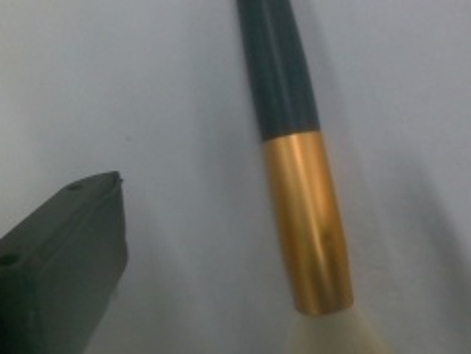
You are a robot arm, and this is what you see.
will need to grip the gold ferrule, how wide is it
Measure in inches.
0.6 in
